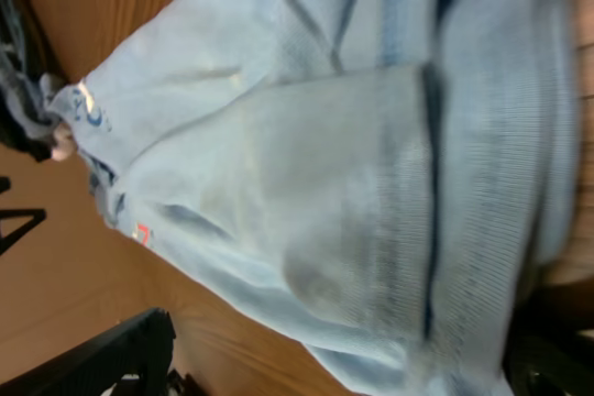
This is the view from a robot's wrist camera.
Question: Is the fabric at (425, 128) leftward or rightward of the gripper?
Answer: right

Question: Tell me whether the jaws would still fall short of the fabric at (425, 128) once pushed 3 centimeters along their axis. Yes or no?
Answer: no

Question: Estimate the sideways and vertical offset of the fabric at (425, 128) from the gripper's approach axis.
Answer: 2.2 centimeters right; 5.0 centimeters up

